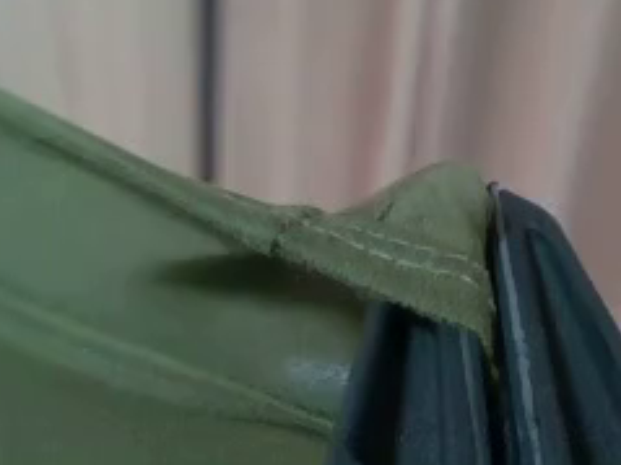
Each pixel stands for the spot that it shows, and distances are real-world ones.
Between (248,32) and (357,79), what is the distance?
0.174 m

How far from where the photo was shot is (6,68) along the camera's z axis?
1.459 meters

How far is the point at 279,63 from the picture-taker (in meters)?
1.078

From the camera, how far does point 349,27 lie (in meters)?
0.969

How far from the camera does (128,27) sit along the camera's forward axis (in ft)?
3.997

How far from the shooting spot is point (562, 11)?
2.657 feet

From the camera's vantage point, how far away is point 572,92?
2.763ft

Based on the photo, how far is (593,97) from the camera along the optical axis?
82.7 cm

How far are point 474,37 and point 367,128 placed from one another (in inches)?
7.85

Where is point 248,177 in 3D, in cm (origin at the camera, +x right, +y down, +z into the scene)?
(-8.5, -7.7, 122.9)

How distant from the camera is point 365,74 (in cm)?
99.3

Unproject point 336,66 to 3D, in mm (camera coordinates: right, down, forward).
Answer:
(34, -197, 1009)

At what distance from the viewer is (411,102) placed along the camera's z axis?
0.974 meters

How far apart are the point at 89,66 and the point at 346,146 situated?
47.0 centimetres

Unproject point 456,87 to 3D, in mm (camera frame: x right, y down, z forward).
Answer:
(162, -160, 924)
